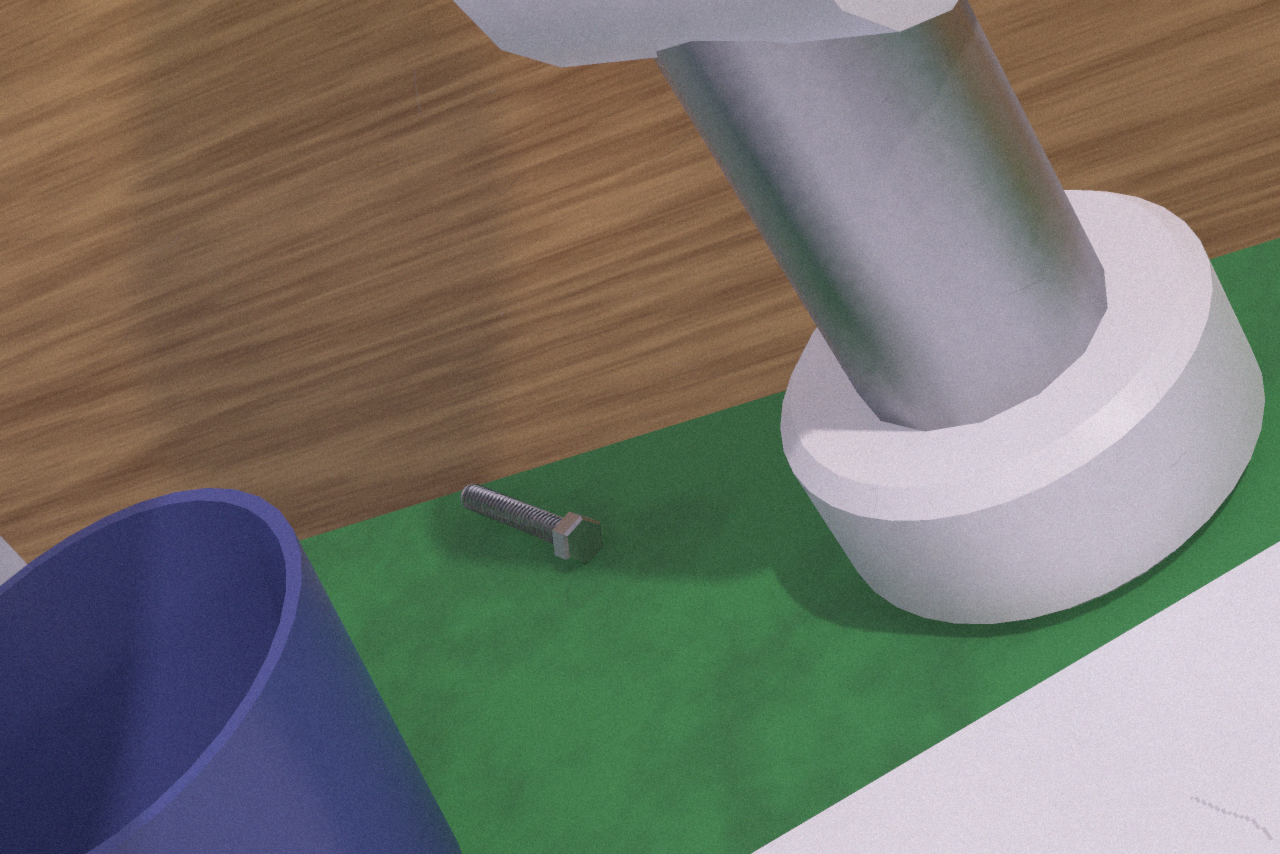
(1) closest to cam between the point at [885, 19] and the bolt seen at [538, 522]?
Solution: the point at [885, 19]
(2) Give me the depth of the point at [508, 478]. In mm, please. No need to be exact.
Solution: 528 millimetres
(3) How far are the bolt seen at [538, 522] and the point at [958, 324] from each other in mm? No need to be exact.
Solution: 132 millimetres
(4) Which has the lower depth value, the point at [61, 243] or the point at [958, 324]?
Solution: the point at [958, 324]
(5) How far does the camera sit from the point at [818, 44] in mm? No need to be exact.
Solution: 361 millimetres
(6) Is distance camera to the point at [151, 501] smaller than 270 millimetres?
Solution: no
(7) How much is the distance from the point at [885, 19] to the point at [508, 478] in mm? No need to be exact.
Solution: 207 millimetres
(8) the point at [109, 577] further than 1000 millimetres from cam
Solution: no
